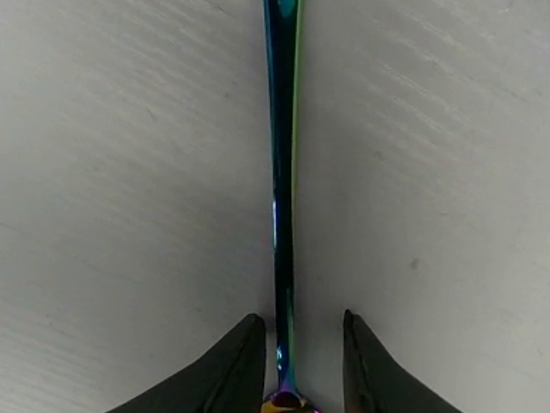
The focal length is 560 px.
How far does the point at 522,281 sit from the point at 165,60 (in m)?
0.089

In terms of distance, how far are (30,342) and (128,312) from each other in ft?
0.100

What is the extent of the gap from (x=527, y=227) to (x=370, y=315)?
0.042 meters

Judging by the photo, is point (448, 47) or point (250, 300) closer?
point (448, 47)

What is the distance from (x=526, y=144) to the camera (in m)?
0.107

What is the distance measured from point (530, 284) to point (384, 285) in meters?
0.034

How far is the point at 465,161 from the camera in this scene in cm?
11.1

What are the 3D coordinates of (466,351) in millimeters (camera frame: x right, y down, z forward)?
(48, 36, 134)

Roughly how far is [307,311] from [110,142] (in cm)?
5.8

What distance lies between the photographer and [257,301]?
133mm

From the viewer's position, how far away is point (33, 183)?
0.410ft

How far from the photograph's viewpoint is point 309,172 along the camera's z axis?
116 mm

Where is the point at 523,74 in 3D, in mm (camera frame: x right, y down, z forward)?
(46, -24, 101)

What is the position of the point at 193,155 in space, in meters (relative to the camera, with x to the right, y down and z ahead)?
(-0.016, -0.010, 0.117)

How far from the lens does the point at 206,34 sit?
106mm

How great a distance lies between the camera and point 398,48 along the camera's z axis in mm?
102

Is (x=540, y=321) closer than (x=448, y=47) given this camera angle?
No

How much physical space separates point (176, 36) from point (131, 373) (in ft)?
0.296

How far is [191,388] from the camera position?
92 millimetres

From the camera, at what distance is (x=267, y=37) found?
10.4 cm
